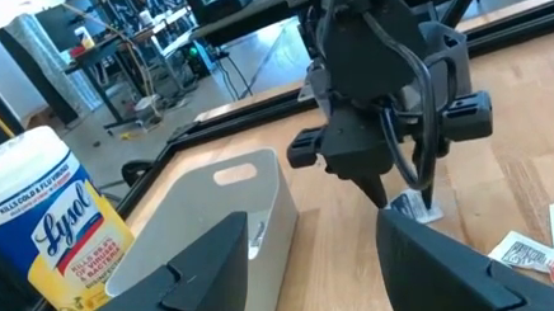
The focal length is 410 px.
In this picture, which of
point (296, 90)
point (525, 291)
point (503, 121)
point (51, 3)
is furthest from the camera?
point (51, 3)

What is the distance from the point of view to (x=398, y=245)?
92mm

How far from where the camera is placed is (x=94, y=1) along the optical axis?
4.48 m

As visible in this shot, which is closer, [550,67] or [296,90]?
[550,67]

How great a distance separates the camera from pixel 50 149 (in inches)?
15.49

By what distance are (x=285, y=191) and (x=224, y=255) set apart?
367 mm

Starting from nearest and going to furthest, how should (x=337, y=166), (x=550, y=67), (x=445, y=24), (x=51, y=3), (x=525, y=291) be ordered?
(x=525, y=291) < (x=337, y=166) < (x=550, y=67) < (x=445, y=24) < (x=51, y=3)

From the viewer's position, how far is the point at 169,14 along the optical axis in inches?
185.85

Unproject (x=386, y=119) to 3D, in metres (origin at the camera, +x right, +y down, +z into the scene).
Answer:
(0.083, -0.027, 0.312)

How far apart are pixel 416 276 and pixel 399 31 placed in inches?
8.13

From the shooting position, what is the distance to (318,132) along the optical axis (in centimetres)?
41.7

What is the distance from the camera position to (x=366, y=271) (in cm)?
36.2

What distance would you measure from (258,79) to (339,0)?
3.21 meters

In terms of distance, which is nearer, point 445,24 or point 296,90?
point 445,24

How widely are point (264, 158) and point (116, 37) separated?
15.126ft

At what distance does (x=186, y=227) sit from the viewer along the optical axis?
489 mm

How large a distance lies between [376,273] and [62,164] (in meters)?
0.31

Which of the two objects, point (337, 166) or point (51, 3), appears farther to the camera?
point (51, 3)

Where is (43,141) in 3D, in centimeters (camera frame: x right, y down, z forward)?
(-22.5, -1.3, 39.2)

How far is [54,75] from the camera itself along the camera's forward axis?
446.8 centimetres

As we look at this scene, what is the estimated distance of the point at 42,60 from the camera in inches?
172.78

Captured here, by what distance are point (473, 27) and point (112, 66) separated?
189.21 inches

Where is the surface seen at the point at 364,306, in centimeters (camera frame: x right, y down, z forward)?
(7.0, 12.2, 33.2)
